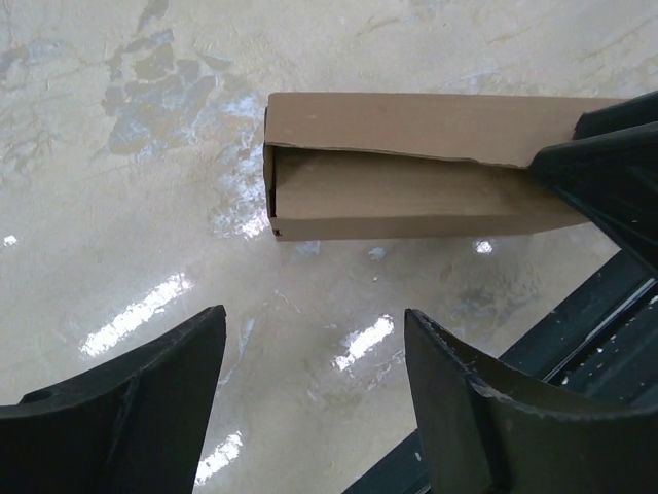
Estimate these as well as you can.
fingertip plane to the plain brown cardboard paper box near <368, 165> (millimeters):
64
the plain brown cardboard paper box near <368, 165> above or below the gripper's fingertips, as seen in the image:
above
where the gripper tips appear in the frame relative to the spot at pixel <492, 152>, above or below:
below
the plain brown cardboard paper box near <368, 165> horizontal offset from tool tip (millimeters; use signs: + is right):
23
